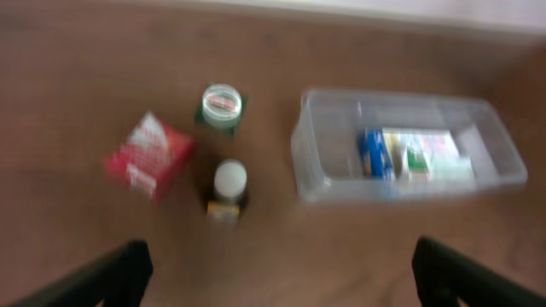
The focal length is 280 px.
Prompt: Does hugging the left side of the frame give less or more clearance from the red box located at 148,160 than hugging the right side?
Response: less

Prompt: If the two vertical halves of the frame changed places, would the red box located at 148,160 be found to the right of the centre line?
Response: yes

